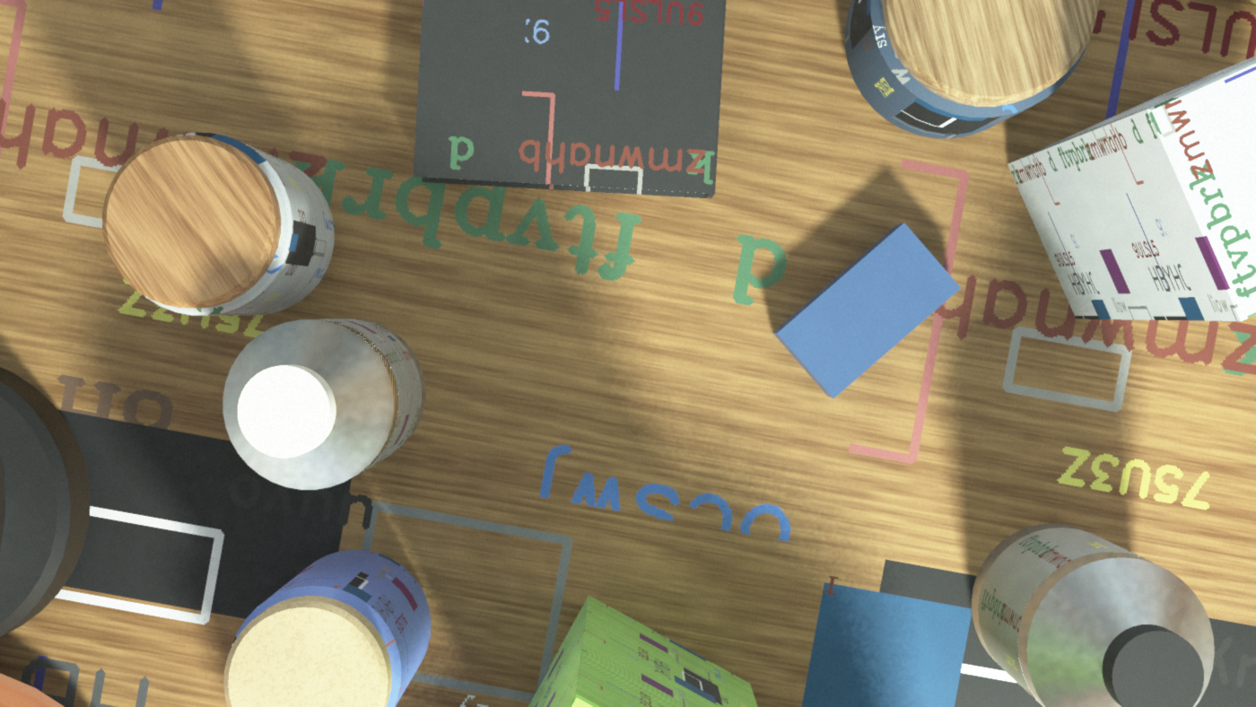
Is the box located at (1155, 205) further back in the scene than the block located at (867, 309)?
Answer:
Nope
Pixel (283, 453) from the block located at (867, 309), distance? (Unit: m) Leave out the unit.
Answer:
0.247
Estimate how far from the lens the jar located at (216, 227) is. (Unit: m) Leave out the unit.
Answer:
0.637
